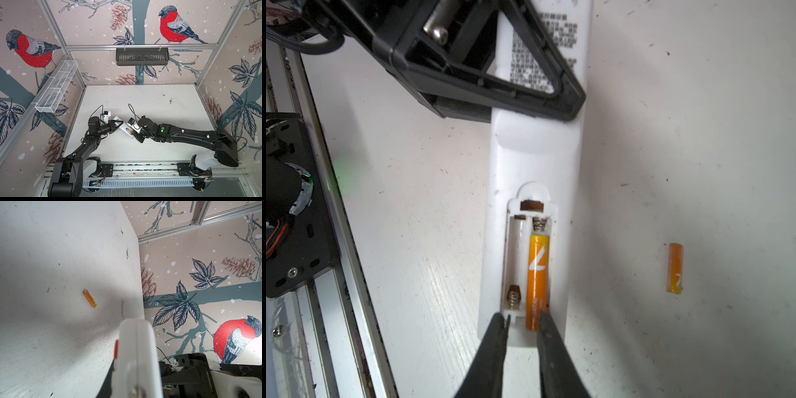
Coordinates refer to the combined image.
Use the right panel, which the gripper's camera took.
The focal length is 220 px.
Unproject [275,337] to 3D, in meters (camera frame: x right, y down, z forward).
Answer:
(-0.246, 0.125, 0.206)

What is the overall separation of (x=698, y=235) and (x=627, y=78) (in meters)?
0.20

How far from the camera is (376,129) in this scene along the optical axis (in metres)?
0.28

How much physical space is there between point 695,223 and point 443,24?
267mm

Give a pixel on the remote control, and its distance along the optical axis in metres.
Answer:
(531, 152), 0.111 metres

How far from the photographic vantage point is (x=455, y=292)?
0.722 feet

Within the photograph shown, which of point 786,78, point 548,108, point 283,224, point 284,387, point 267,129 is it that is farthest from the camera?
point 786,78

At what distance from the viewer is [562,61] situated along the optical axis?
0.10 meters

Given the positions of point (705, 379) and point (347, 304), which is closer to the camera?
point (705, 379)

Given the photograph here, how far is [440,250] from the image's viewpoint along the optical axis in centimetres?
23.2

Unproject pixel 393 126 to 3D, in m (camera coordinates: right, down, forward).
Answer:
(-0.178, -0.087, 0.278)

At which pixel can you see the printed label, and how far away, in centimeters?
[525, 60], 10.8 centimeters

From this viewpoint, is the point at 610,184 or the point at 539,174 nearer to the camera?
the point at 539,174

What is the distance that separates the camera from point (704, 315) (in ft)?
0.69

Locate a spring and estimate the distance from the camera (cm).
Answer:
(541,224), 11.6 cm

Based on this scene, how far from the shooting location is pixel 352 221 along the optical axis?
24.3cm

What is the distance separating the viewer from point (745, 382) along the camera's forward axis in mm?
197

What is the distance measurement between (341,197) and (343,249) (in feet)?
0.21

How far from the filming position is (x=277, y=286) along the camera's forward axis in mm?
215

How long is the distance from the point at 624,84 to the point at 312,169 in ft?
1.30
